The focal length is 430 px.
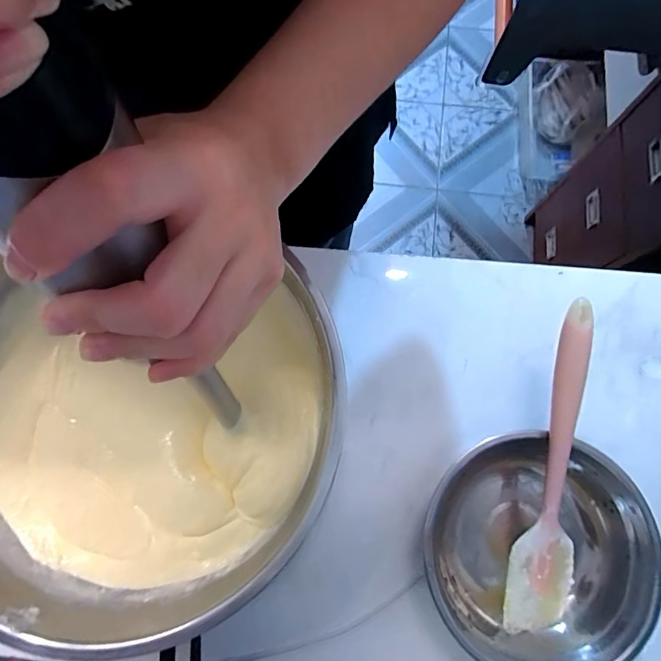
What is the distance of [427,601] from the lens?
14.51 inches

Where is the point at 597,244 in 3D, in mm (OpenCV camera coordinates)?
(544, -175, 867)

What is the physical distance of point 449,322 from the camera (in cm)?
43.4

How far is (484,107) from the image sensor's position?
1240 millimetres

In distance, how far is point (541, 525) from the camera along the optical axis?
1.140 ft

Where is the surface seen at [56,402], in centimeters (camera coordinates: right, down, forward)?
(-22.2, 5.9, 34.5)

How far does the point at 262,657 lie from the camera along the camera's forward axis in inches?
14.41

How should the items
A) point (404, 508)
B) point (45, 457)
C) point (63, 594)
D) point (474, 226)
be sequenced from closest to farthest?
point (63, 594) < point (45, 457) < point (404, 508) < point (474, 226)

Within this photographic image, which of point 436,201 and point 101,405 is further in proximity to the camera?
point 436,201

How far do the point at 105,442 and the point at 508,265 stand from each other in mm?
407

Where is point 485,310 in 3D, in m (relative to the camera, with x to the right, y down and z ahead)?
(0.159, -0.021, 0.437)

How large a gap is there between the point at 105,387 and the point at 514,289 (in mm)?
394

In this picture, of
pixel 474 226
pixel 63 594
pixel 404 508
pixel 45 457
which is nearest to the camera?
pixel 63 594

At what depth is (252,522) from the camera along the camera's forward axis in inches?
12.14

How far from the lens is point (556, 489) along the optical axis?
1.123ft

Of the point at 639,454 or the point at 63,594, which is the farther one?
the point at 639,454

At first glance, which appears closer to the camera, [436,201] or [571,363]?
[571,363]

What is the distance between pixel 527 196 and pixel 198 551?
4.143 ft

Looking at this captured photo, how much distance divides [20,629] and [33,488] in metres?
0.099

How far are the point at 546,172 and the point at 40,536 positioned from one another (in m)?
1.335

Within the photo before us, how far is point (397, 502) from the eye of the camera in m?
0.384

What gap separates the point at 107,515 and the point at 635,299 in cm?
52.0

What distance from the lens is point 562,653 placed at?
0.332 meters
